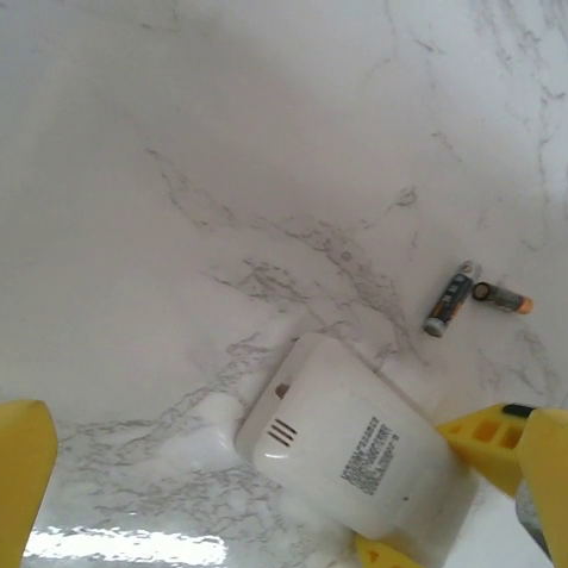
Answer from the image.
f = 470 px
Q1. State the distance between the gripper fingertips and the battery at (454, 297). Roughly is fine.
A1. approx 6 in

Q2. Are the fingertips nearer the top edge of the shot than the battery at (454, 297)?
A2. no

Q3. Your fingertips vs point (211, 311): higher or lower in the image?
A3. lower

